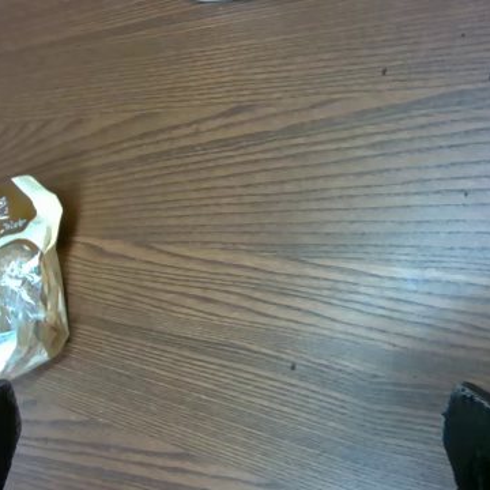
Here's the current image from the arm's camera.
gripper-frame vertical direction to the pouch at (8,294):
Down
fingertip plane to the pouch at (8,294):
25.9 centimetres
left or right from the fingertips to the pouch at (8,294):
Left
